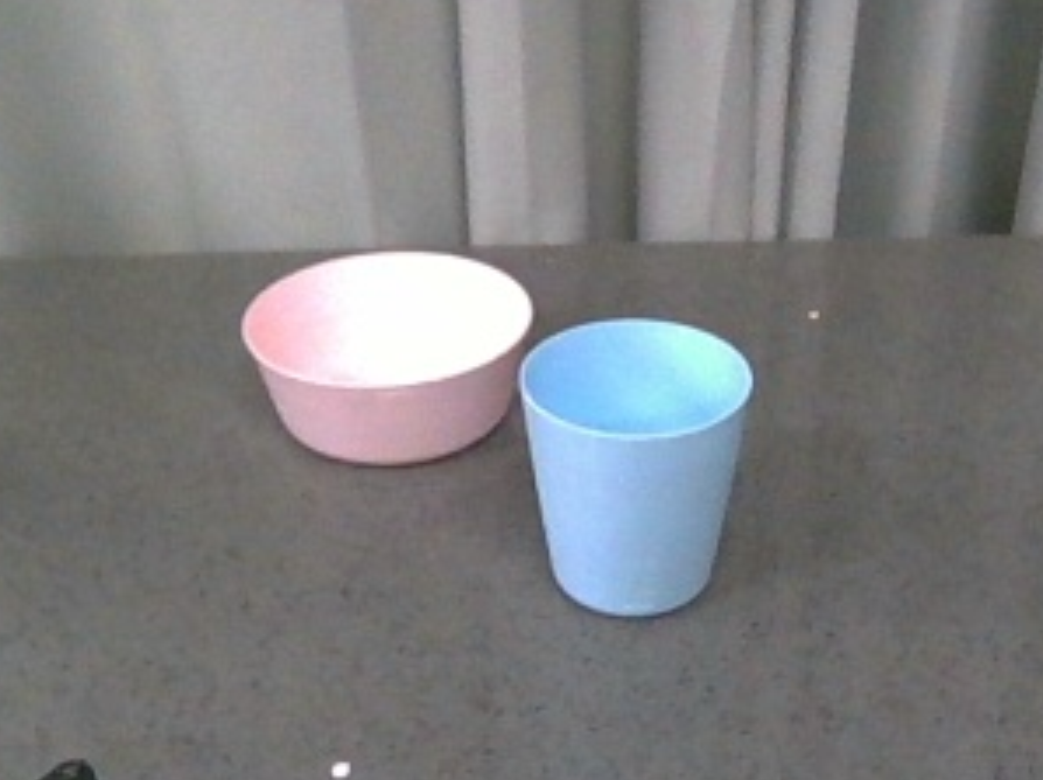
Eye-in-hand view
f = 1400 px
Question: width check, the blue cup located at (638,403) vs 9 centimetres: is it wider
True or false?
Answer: false

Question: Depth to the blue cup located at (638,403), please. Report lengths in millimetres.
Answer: 501

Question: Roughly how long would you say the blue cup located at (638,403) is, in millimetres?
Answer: 103

